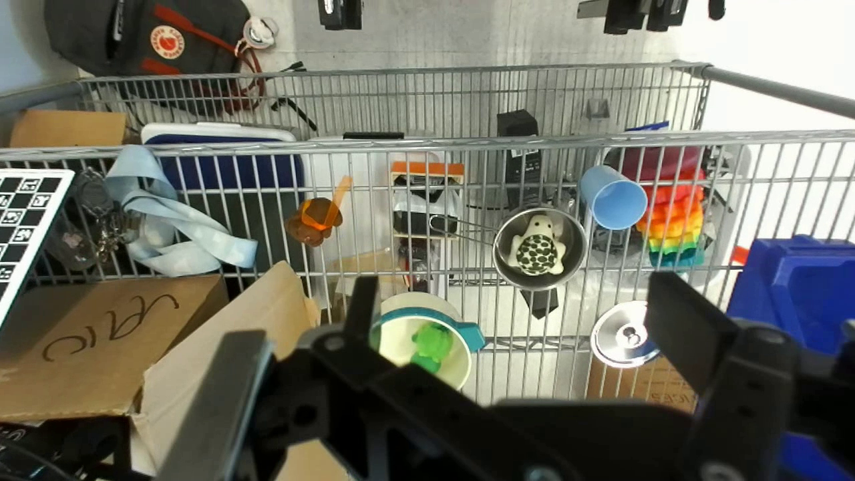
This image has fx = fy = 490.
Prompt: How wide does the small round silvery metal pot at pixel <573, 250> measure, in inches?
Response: About 3.9 inches, judging by the image.

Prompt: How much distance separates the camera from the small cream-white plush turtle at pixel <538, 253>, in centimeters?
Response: It's about 54.7 centimeters away.

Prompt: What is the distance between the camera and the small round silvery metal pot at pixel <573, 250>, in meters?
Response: It's 0.554 meters away.

